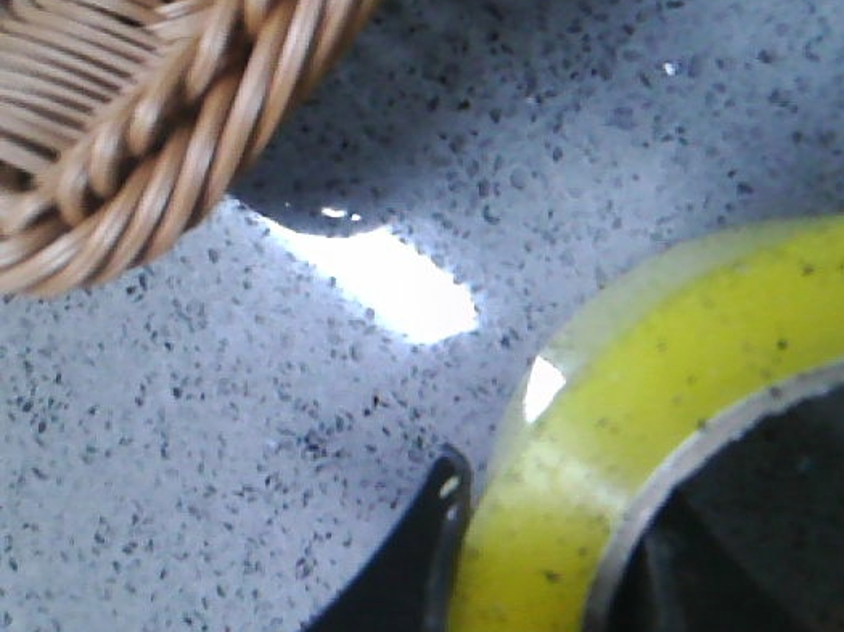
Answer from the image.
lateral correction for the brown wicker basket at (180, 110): 0.04 m to the left
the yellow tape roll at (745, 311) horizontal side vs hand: right
